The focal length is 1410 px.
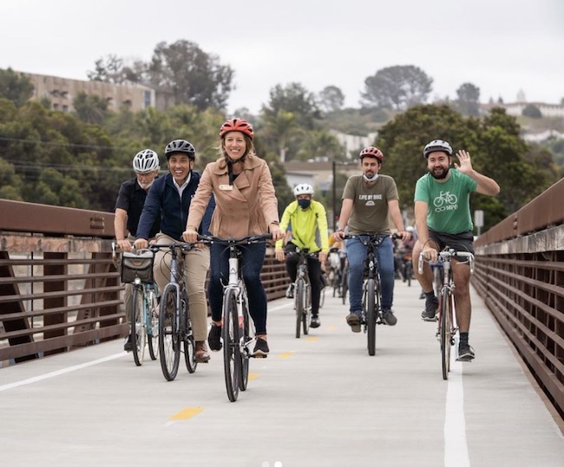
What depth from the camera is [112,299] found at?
17531 millimetres

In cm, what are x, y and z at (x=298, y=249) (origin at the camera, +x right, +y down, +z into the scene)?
(23, 22, 1909)

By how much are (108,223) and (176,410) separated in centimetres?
727

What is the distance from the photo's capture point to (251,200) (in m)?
11.1

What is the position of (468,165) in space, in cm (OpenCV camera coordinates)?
(160, -59, 1219)

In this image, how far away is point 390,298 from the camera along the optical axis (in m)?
15.2

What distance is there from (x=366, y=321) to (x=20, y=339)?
3.61 meters

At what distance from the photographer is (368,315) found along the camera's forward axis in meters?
14.9

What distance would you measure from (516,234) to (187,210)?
4.24 m

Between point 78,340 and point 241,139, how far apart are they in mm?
5523

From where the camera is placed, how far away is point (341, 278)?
3291 centimetres

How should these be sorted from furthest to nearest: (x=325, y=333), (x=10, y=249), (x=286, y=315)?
(x=286, y=315), (x=325, y=333), (x=10, y=249)

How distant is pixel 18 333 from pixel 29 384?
6.27 feet

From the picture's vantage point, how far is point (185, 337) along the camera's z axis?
12305 mm

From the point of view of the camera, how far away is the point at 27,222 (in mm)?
13750

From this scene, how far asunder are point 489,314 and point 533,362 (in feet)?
39.6

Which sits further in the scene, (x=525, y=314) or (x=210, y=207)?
(x=525, y=314)

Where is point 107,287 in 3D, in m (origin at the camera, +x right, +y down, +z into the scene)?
(-2.11, 0.65, 17.08)

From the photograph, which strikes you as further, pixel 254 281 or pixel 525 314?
pixel 525 314

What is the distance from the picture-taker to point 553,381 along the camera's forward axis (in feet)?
33.0

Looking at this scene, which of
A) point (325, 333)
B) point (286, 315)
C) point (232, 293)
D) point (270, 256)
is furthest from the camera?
point (270, 256)

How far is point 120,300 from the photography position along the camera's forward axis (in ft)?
57.1

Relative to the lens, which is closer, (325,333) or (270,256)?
(325,333)
